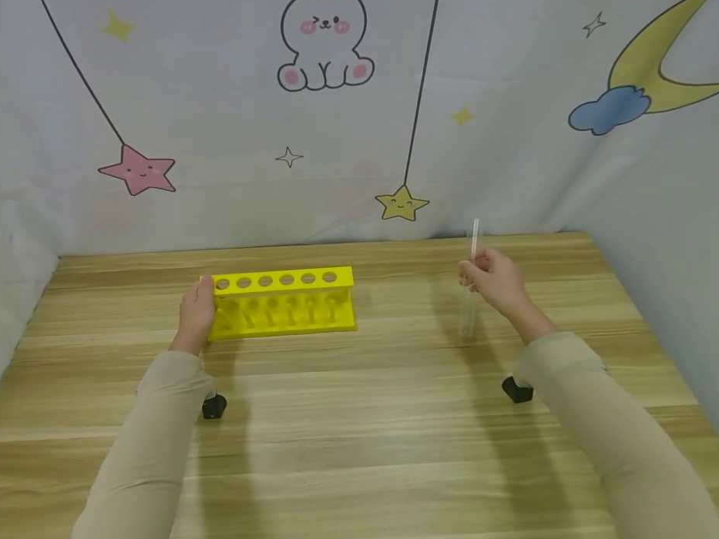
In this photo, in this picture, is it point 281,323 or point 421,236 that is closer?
point 281,323

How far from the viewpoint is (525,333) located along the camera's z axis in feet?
1.522

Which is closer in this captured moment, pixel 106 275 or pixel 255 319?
pixel 255 319

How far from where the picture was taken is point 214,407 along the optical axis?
45.0 centimetres

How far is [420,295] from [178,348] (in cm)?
38.9

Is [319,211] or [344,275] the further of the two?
[319,211]

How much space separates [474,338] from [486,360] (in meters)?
0.044

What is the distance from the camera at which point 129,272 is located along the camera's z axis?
64.2cm

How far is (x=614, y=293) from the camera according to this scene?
677mm

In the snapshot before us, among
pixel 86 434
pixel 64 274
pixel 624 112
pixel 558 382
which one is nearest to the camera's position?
pixel 558 382

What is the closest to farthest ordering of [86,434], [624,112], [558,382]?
[558,382] → [86,434] → [624,112]

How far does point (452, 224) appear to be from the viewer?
2.332 feet

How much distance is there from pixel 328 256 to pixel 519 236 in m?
0.367

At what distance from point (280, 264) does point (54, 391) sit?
1.325 ft

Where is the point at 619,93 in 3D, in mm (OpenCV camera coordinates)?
(335, -254, 524)

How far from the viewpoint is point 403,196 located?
639 millimetres

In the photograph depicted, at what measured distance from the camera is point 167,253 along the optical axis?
67.6 cm

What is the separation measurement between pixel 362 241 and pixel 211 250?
0.289 m

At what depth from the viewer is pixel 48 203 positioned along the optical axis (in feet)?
1.844

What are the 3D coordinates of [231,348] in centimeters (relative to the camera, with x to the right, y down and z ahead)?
(-19.9, 13.6, 57.0)

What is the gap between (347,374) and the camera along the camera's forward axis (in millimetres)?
563

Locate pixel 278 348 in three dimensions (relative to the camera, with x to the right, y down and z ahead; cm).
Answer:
(-12.7, 13.6, 57.5)

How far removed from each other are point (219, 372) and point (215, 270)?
20.8cm
